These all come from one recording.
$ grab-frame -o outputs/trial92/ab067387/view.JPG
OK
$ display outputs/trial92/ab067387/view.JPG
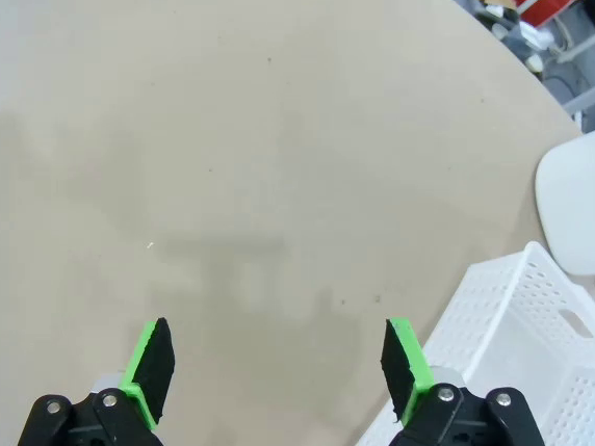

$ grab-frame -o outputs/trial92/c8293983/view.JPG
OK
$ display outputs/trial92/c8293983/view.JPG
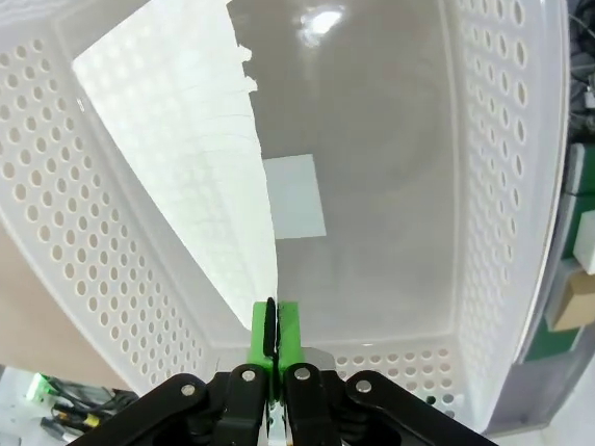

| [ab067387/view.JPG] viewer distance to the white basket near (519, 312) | 282 mm |
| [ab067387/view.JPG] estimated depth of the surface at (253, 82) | 263 mm |
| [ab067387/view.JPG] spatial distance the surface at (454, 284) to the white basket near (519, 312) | 75 mm |
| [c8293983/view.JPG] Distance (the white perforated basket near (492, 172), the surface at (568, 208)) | 1093 mm |
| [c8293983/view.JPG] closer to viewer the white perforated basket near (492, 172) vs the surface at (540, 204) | the surface at (540, 204) |
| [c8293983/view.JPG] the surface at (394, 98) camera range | 156 mm |
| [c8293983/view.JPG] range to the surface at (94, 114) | 176 mm |
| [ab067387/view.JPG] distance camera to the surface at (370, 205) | 270 mm |
